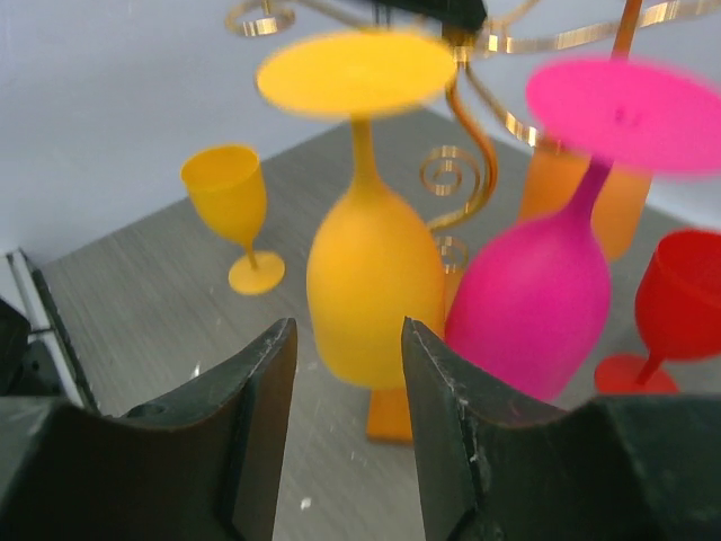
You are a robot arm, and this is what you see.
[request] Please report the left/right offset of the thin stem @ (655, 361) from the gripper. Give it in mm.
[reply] Looks like 268 millimetres right.
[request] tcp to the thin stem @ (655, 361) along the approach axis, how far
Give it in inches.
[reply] Roughly 4.3 inches ahead of the tips.
